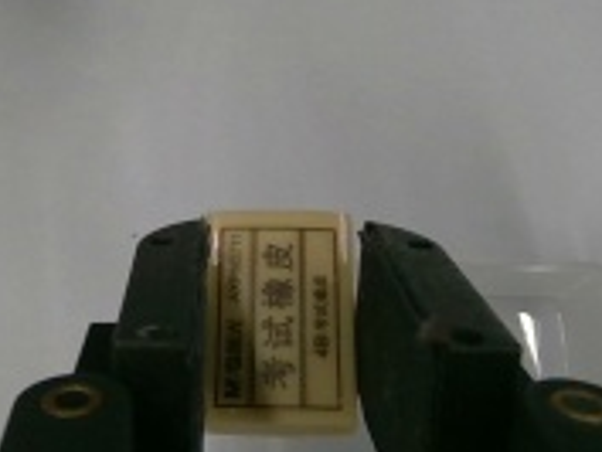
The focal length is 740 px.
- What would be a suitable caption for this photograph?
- A cream eraser sits between the dark jaws of a gripper above a plain grey surface.
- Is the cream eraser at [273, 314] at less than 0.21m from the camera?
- yes
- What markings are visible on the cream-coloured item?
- It bears dark printed text, including large Chinese characters, inside a ruled rectangular border.
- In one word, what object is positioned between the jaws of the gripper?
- Eraser
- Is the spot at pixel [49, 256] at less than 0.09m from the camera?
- no
